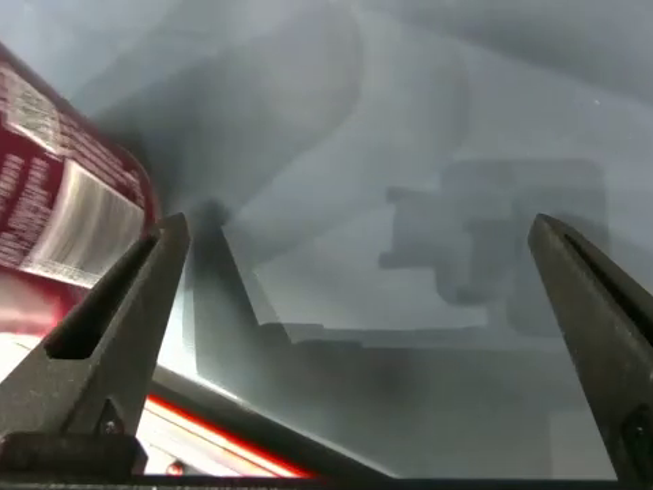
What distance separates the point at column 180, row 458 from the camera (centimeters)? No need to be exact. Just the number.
13
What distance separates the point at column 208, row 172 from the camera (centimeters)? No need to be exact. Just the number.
14
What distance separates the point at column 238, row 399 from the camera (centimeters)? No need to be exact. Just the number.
13
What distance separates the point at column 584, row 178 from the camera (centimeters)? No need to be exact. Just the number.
14
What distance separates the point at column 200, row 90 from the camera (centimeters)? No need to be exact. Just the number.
15
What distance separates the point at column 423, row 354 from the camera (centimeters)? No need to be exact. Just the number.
13
